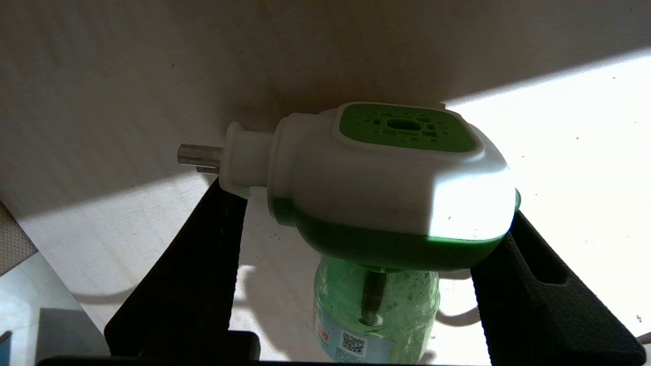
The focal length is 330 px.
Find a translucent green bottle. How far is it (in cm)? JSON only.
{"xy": [376, 303], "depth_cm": 11.5}
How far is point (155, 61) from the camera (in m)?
0.118
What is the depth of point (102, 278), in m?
0.164
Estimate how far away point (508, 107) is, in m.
0.115
